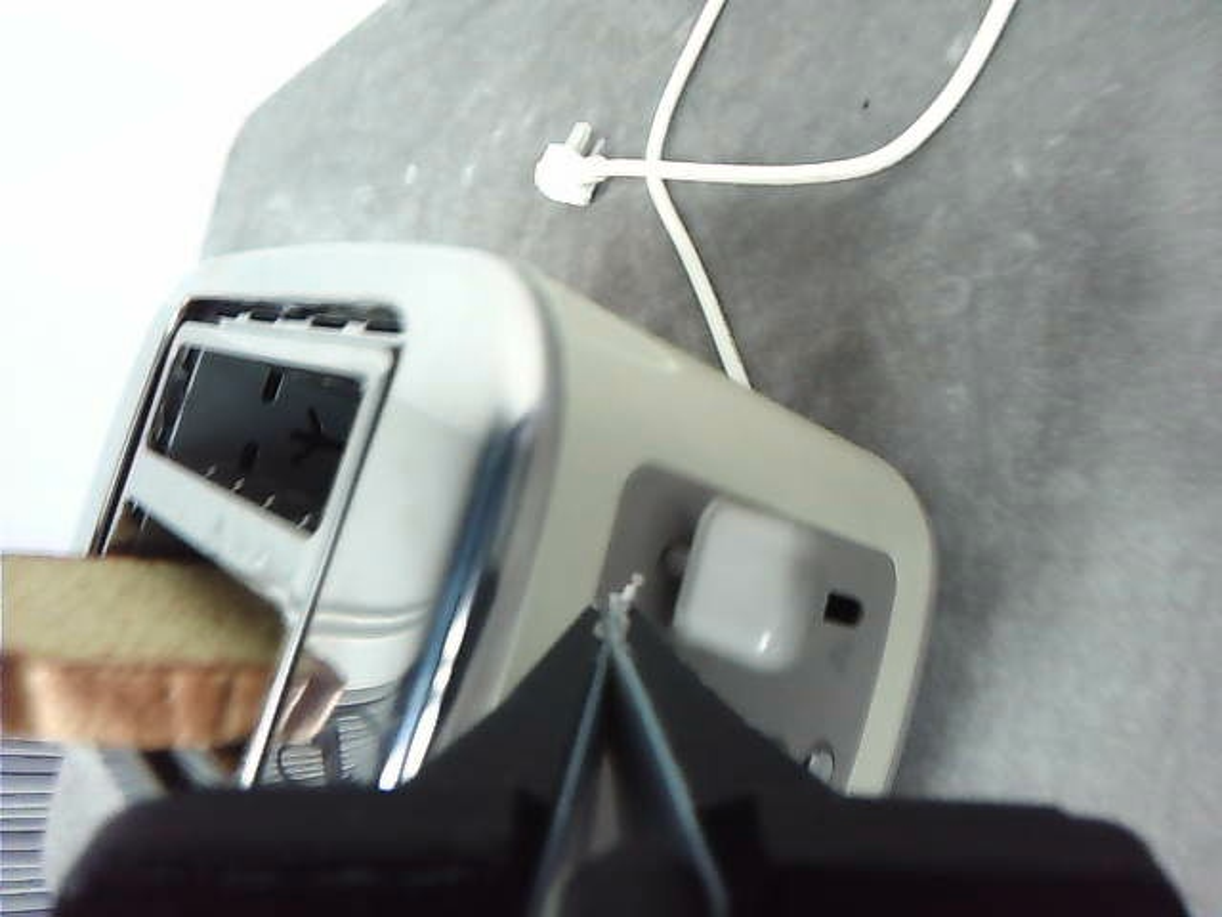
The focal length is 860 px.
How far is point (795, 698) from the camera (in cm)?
21.0
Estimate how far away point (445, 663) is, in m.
0.15
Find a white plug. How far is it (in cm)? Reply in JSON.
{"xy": [566, 176], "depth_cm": 46.5}
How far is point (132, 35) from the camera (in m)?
0.84
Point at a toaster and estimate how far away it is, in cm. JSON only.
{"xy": [413, 440], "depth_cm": 17.0}
